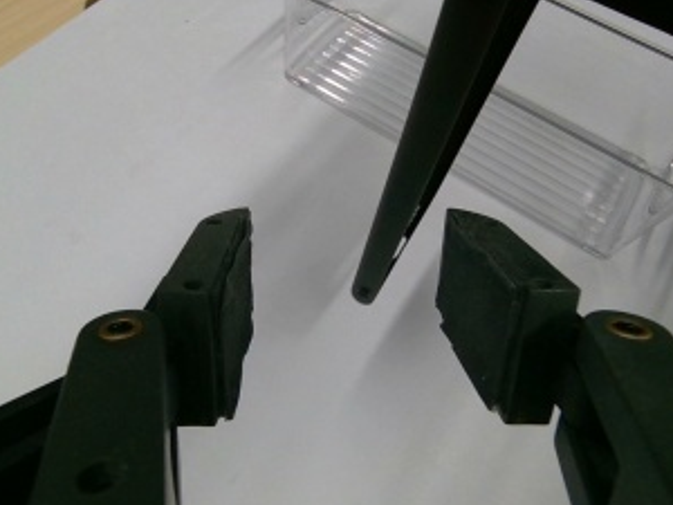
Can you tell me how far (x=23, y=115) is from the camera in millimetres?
311

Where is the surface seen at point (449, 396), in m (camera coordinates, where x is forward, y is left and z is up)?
(0.261, -0.060, -0.076)

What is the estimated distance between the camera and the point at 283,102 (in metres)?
0.339

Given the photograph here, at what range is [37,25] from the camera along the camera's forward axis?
37.5 cm

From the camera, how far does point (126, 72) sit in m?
0.336

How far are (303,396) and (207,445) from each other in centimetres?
5.3

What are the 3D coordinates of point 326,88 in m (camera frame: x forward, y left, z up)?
(0.346, 0.008, 0.117)

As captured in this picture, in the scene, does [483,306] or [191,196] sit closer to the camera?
[483,306]

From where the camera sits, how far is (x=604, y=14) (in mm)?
423

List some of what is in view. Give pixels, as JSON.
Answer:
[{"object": "clear plastic tray", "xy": [517, 126]}]

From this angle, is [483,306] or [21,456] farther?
[483,306]

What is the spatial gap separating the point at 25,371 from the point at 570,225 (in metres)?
0.327

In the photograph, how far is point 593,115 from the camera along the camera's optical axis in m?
0.363

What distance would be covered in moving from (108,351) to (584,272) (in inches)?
11.82

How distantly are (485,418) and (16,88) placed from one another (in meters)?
0.361

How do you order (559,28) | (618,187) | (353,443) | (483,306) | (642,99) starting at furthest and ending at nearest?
(559,28)
(642,99)
(618,187)
(353,443)
(483,306)

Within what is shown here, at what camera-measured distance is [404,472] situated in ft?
0.792

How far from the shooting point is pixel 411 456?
0.245m
